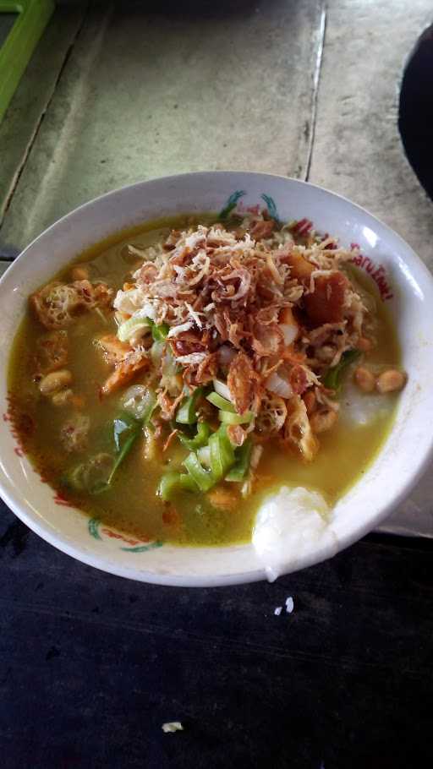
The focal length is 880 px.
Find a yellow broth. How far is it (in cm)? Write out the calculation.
Position in the image: (147, 473)
Edge pixels: (8, 379), (360, 473)
Apparent span = √((360 - 8)² + (473 - 379)²) = 364 px
Physical span ≈ 15.0 cm
Depth = focal length × physical span / apparent span = 880 × 15.0 / 364 = 36.3 cm
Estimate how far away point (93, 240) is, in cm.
42.3
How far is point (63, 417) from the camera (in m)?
0.38
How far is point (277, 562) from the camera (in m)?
0.31
